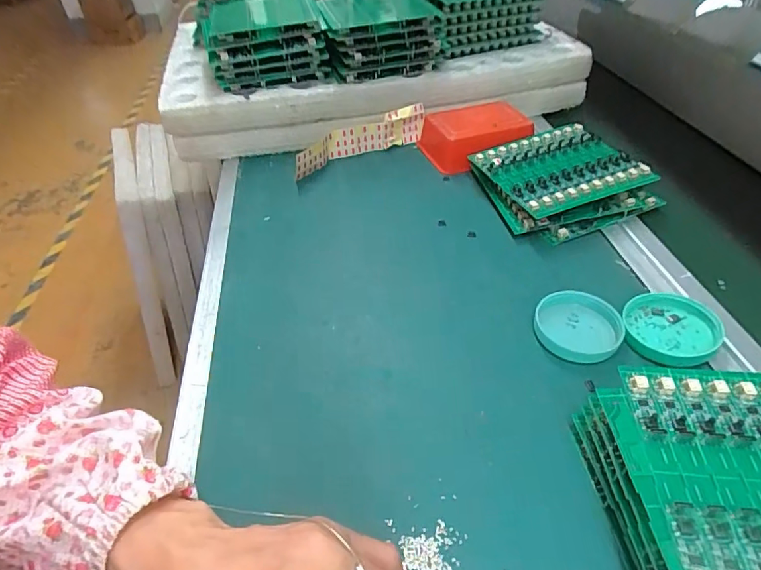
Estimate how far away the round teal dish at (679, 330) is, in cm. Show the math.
Edge pixels: (625, 329), (724, 329)
Actual size ≈ 7.5 cm
Size in pixels = 724 - 625 = 99 px
Focal length ≈ 480 px
Distance from the camera = focal length · actual size / size in pixels = 480 · 7.5 / 99 = 36.4 cm
